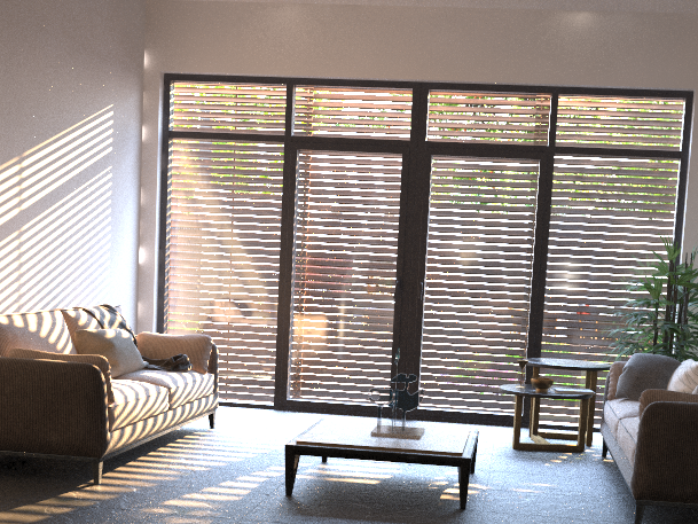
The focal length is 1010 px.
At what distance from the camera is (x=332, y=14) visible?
894 cm

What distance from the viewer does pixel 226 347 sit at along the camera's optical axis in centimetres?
924

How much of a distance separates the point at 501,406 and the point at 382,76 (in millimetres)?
3016

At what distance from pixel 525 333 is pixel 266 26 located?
3441 mm

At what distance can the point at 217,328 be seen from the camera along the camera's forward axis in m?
9.25

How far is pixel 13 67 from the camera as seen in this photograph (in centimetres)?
694

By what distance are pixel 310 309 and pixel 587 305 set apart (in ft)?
8.01

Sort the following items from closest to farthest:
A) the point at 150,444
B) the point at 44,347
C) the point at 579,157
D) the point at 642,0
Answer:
the point at 44,347 < the point at 150,444 < the point at 642,0 < the point at 579,157

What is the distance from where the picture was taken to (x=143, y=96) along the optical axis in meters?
9.21

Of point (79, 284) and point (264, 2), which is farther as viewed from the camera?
point (264, 2)

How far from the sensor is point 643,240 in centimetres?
864

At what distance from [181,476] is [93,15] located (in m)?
3.90

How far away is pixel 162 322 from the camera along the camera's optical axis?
9.26 meters

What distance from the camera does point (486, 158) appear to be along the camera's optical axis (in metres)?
8.87

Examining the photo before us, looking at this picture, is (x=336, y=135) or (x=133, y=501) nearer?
(x=133, y=501)

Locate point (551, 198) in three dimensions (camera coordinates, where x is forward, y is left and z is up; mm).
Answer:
(8773, -1745, 539)

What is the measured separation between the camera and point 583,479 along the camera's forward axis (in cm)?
646

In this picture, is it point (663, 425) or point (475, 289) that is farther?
point (475, 289)

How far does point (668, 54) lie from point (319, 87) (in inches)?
117

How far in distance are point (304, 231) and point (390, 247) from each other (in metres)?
0.78

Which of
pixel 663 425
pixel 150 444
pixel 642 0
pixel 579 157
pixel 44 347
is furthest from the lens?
pixel 579 157

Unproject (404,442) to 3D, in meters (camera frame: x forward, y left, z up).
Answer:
(5.81, -0.32, -1.04)

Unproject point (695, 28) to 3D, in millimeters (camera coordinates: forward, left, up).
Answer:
(8432, -2827, 1898)
